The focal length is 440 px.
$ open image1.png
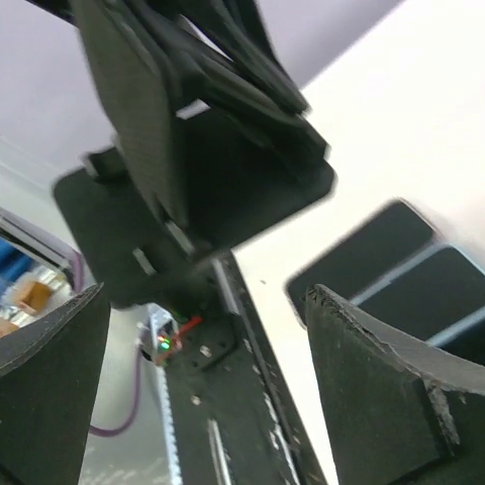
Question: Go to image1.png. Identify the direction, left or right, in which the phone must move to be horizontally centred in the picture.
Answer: left

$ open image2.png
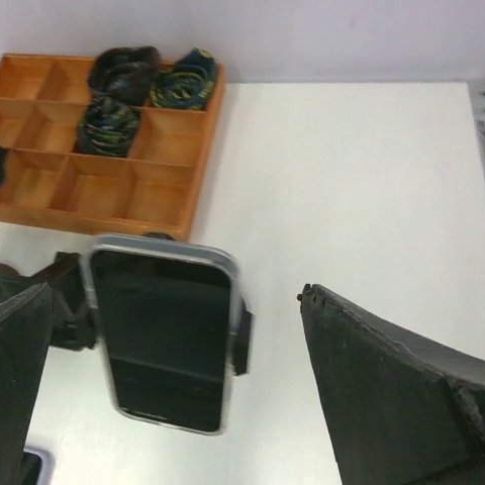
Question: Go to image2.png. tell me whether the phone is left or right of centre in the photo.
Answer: left

